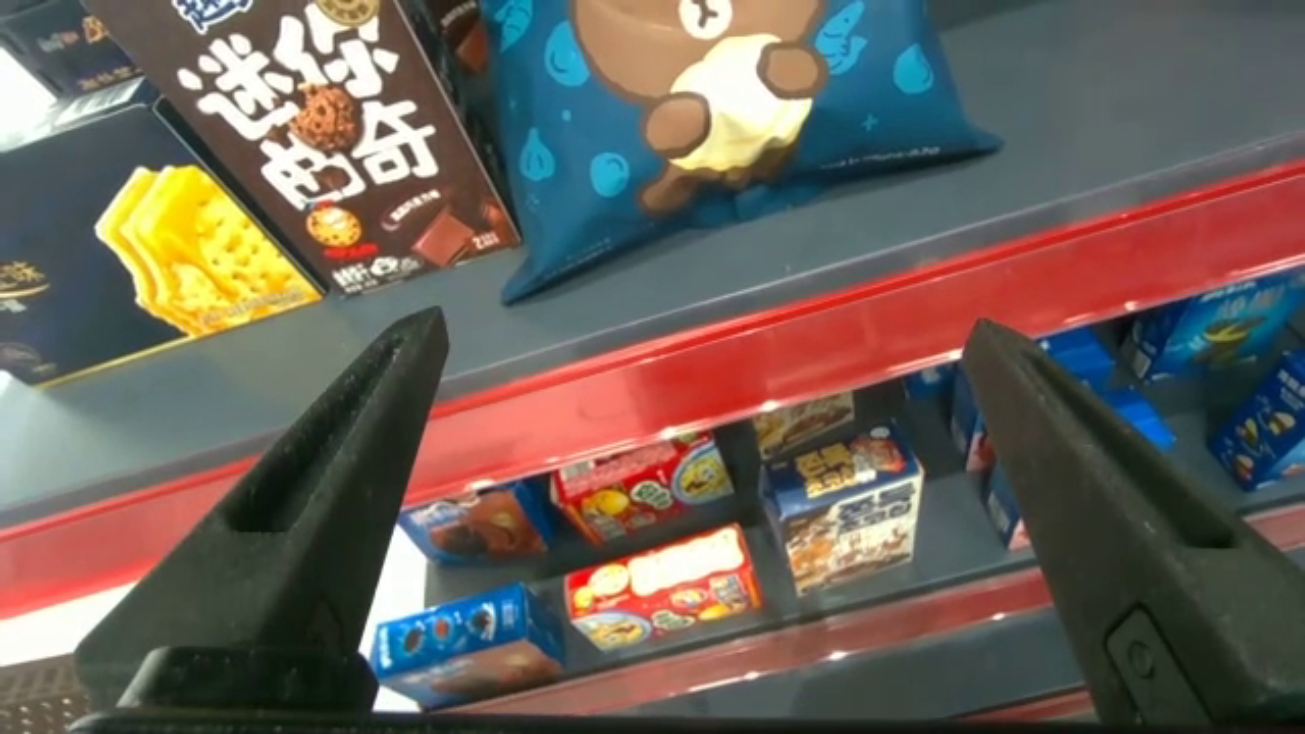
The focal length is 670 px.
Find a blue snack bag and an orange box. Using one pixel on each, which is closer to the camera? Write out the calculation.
Blue snack bag: pixel (696, 109), depth ≈ 22.0 cm
Orange box: pixel (682, 584), depth ≈ 51.6 cm
Comparison: 22.0 < 51.6
Closer: blue snack bag
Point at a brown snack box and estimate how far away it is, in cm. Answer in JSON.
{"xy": [296, 80], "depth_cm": 22.6}
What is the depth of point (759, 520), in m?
0.617
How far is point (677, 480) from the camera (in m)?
0.600
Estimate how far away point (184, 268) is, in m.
0.282
